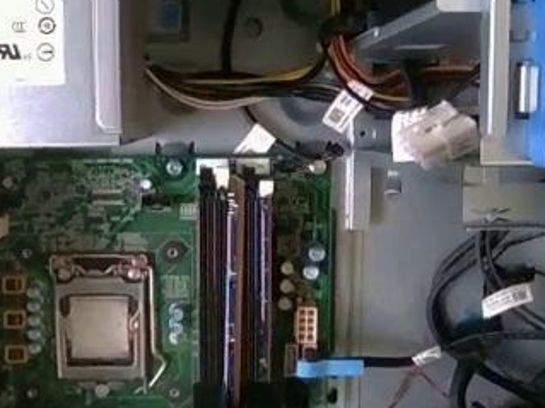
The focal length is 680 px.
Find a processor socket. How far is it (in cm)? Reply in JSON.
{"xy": [101, 291], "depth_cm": 34.5}
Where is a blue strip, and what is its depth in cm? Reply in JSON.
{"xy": [337, 367], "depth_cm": 33.8}
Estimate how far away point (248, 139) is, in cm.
34.5
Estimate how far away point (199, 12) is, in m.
0.344
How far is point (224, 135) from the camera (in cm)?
35.0
